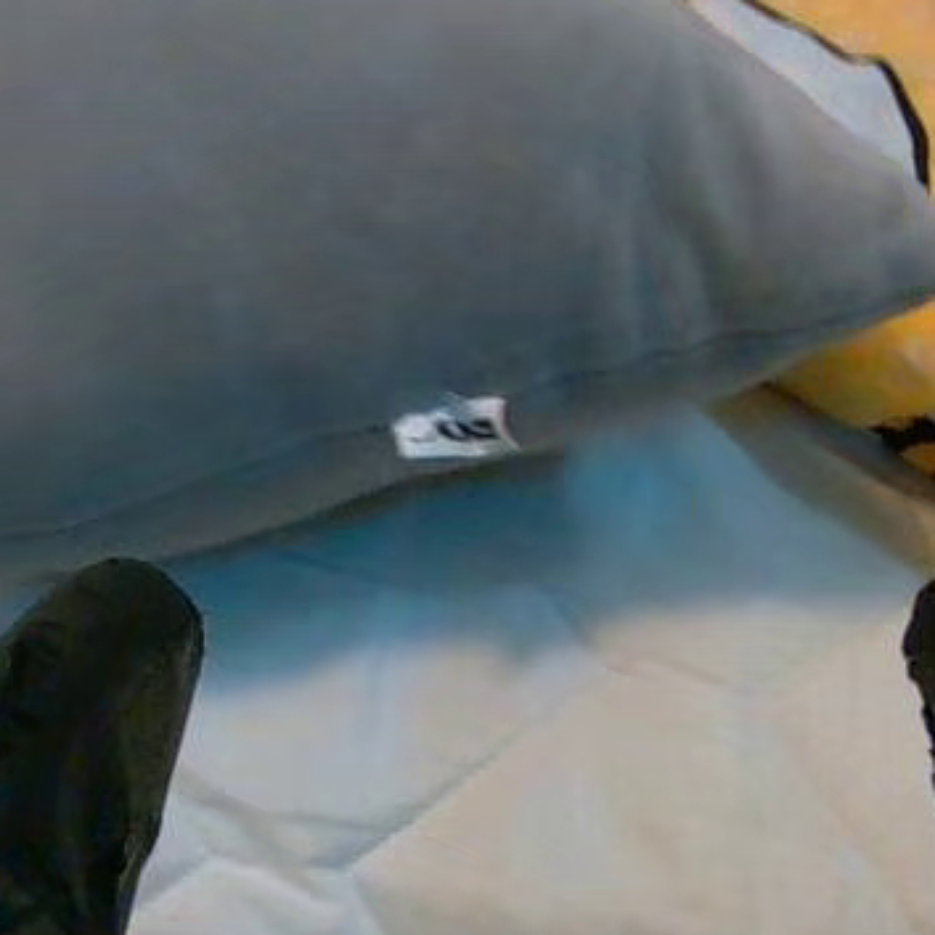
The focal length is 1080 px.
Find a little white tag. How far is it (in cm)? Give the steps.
Pixel: (470, 427)
Edges: (393, 432), (504, 425)
Apparent size = √((504 - 393)² + (432 - 425)²) = 111 px
True size ≈ 2.3 cm
Distance from the camera = focal length × true size / apparent size = 1080 × 2.3 / 111 = 22.4 cm
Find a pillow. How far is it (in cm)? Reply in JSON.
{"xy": [247, 221], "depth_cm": 20.4}
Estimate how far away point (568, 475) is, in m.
0.310
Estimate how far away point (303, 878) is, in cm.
26.2
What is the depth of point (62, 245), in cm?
21.0
